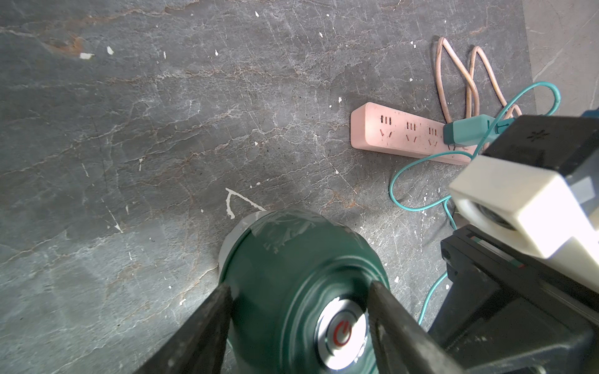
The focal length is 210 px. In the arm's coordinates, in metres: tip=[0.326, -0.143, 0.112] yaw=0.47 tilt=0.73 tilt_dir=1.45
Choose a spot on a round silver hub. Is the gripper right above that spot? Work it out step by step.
Round silver hub: at (339, 333)
Going straight down, the gripper lands at: (298, 297)
Error right in the picture ≈ 0.012 m
Error up in the picture ≈ -0.010 m
Picture right, in the arm's axes = (cos(yaw), sin(yaw)) = (cos(0.47), sin(0.47)) = (0.892, 0.453)
Picture up, in the arm's axes = (-sin(yaw), cos(yaw)) = (-0.453, 0.892)
Move = error right · picture right + error up · picture up = 0.012 · (0.892, 0.453) + (-0.010) · (-0.453, 0.892) = (0.015, -0.003) m
Goal = tip + move = (0.326, -0.143) + (0.015, -0.003) = (0.341, -0.146) m
Length of the move = √(0.015² + (-0.003)²) = 0.015 m
Lined up (within 0.02 m)? 0.015 < 0.02, so yes
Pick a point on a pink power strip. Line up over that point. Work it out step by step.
Pink power strip: at (398, 132)
Going straight down, the gripper lands at: (298, 297)
Error right in the picture ≈ 0.161 m
Error up in the picture ≈ 0.116 m
Picture right, in the arm's axes = (cos(yaw), sin(yaw)) = (cos(0.47), sin(0.47)) = (0.892, 0.453)
Picture up, in the arm's axes = (-sin(yaw), cos(yaw)) = (-0.453, 0.892)
Move = error right · picture right + error up · picture up = 0.161 · (0.892, 0.453) + 0.116 · (-0.453, 0.892) = (0.091, 0.176) m
Goal = tip + move = (0.326, -0.143) + (0.091, 0.176) = (0.417, 0.033) m
Length of the move = √(0.091² + 0.176²) = 0.198 m
Lined up before the move (within 0.02 m)? 0.198 ≥ 0.02, so no
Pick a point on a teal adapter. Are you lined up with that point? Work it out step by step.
Teal adapter: at (467, 130)
Going straight down, the gripper lands at: (298, 297)
Error right in the picture ≈ 0.249 m
Error up in the picture ≈ 0.123 m
Picture right, in the arm's axes = (cos(yaw), sin(yaw)) = (cos(0.47), sin(0.47)) = (0.892, 0.453)
Picture up, in the arm's axes = (-sin(yaw), cos(yaw)) = (-0.453, 0.892)
Move = error right · picture right + error up · picture up = 0.249 · (0.892, 0.453) + 0.123 · (-0.453, 0.892) = (0.166, 0.223) m
Goal = tip + move = (0.326, -0.143) + (0.166, 0.223) = (0.492, 0.080) m
Length of the move = √(0.166² + 0.223²) = 0.278 m
Lined up (within 0.02 m)? 0.278 ≥ 0.02, so no
